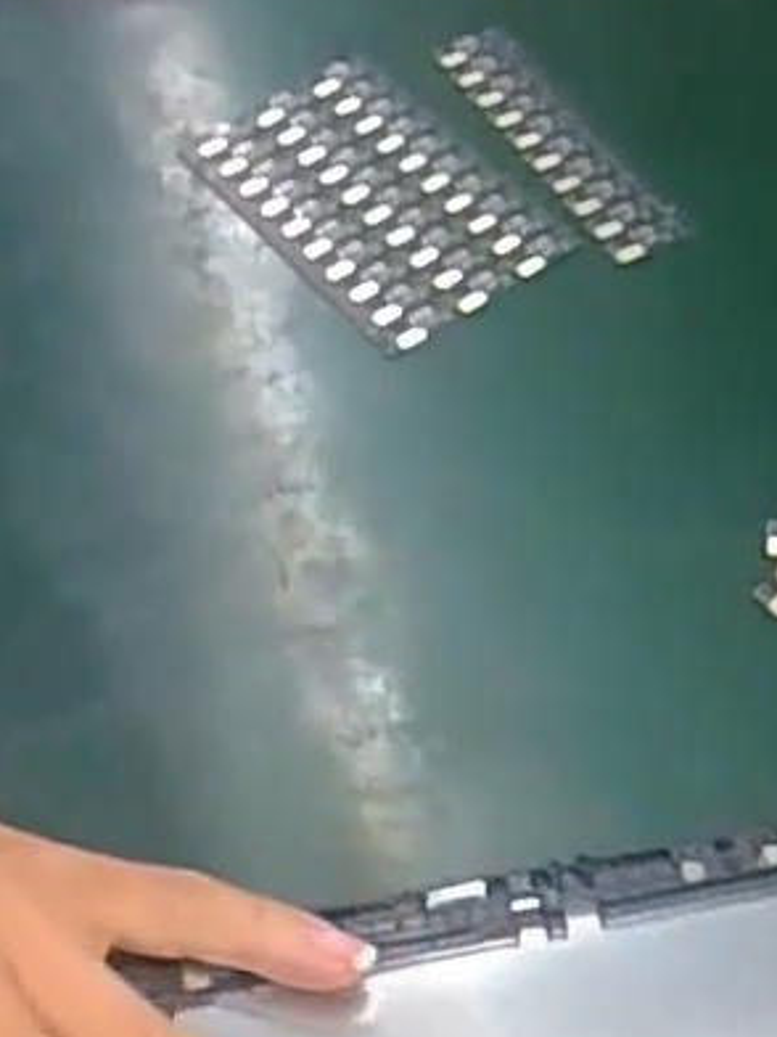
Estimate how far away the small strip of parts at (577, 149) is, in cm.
46.6
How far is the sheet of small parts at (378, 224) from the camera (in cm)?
45.6
